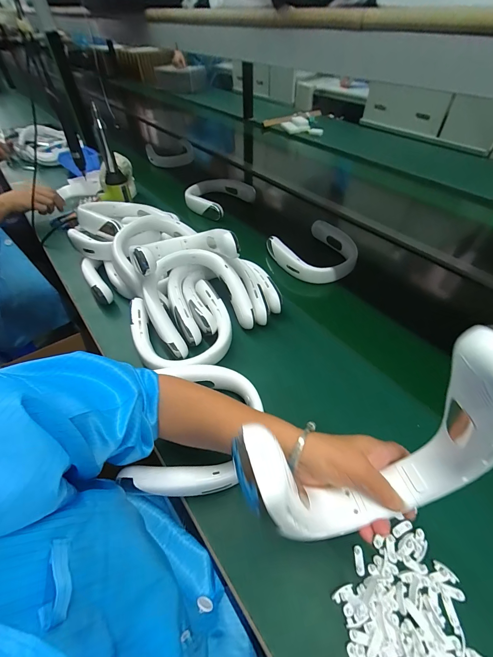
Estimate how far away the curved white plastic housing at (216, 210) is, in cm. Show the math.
Opposite edges: (186, 204), (255, 190)
Actual size ~ 23.9 cm
Size in pixels = sqrt((255 - 186)**2 + (204 - 190)**2) = 70 px
Focal length ~ 300 px
Distance from the camera = focal length * actual size / size in pixels = 300 * 23.9 / 70 = 102.4 cm
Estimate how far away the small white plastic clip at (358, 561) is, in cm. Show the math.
Opposite edges: (357, 545), (361, 577)
Actual size ~ 3.9 cm
Size in pixels = sqrt((361 - 357)**2 + (577 - 545)**2) = 32 px
Distance from the camera = focal length * actual size / size in pixels = 300 * 3.9 / 32 = 36.6 cm
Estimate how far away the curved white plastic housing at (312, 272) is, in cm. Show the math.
Opposite edges: (267, 250), (358, 250)
Actual size ~ 23.3 cm
Size in pixels = 358 - 267 = 91 px
Distance from the camera = focal length * actual size / size in pixels = 300 * 23.3 / 91 = 76.8 cm
